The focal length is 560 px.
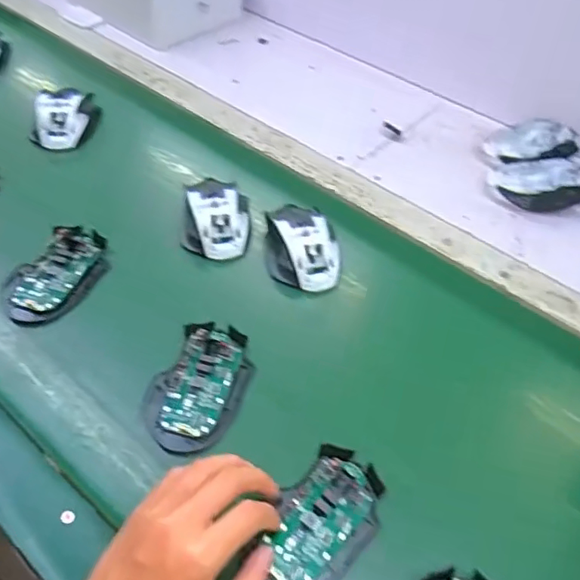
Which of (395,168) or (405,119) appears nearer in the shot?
(395,168)

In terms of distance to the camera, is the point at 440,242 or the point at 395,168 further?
the point at 395,168

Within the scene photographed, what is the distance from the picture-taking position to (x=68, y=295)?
522 mm

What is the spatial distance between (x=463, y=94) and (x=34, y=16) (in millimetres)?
1079

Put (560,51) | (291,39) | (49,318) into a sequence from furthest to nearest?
(560,51) → (291,39) → (49,318)

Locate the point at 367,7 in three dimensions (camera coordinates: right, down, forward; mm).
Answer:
(209, -762, 1502)

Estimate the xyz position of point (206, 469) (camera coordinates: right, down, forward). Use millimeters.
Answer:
(-54, 117, 365)

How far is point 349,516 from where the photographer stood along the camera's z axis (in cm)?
39.7

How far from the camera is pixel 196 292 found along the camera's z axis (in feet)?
1.90

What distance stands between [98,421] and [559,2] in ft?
4.82

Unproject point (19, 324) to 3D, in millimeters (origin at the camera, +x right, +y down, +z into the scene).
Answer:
(-241, 31, 500)

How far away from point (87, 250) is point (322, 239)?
0.23m

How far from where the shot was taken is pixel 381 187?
2.200 feet

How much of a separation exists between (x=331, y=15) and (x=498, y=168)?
3.370 feet

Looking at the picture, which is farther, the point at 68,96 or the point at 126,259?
the point at 68,96

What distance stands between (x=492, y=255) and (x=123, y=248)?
1.275 ft

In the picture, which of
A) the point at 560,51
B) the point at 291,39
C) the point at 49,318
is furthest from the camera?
the point at 560,51

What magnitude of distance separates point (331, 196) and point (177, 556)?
0.44m

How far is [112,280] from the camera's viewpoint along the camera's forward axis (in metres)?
0.55

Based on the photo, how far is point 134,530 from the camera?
0.34 metres

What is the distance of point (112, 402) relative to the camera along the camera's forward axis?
47.0 centimetres

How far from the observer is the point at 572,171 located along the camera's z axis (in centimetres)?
65.4

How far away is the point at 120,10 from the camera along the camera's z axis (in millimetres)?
892
